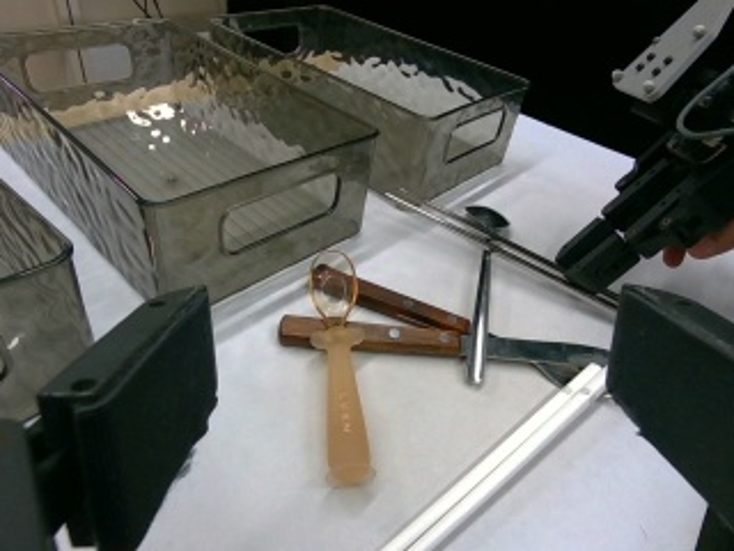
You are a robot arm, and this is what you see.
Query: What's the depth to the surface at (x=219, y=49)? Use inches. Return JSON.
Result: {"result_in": 15.6}
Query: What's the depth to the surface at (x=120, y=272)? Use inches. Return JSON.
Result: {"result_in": 11.4}
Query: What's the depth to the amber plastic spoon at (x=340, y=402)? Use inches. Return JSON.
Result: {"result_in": 8.8}
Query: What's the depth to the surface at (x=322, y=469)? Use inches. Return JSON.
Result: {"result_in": 8.5}
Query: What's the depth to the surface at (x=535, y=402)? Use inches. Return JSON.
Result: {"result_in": 10.2}
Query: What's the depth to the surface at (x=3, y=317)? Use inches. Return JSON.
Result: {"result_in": 7.1}
